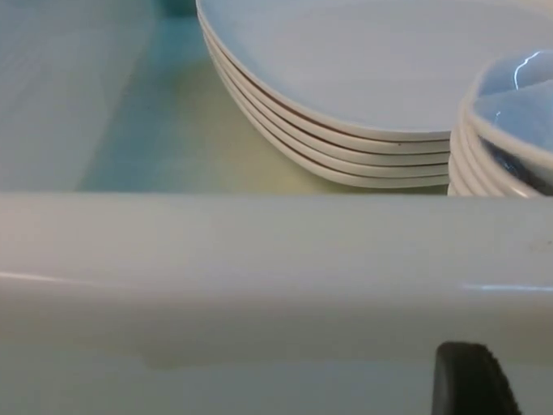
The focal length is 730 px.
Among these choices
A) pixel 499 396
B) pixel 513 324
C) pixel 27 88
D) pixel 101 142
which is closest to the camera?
pixel 499 396

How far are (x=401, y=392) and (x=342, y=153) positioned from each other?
0.193 meters

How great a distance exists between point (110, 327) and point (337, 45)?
328 mm

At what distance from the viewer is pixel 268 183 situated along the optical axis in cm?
38.6

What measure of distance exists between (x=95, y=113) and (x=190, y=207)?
0.304 metres

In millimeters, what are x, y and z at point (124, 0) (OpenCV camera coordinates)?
(-101, -137, 486)

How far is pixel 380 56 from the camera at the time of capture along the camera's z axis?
42.1cm

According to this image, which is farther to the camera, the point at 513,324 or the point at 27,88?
the point at 27,88

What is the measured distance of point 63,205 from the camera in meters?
0.146

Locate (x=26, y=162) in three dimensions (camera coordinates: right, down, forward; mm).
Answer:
(-118, -21, 348)

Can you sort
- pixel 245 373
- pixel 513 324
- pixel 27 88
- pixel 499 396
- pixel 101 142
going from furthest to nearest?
pixel 101 142 > pixel 27 88 > pixel 245 373 > pixel 513 324 > pixel 499 396

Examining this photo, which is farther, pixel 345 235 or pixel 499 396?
pixel 345 235

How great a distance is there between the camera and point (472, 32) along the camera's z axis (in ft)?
1.447

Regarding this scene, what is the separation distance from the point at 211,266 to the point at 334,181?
0.222 meters

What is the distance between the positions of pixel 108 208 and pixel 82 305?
22mm

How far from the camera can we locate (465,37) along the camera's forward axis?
43.6cm

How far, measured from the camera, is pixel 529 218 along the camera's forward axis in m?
0.133

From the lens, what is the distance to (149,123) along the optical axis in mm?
448

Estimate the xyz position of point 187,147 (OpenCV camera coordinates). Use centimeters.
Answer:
(-5.1, -3.4, 42.3)

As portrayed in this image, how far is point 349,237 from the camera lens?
133 mm

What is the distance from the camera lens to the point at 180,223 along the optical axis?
140 millimetres

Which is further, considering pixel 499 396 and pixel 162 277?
pixel 162 277

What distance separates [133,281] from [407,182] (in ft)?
0.765
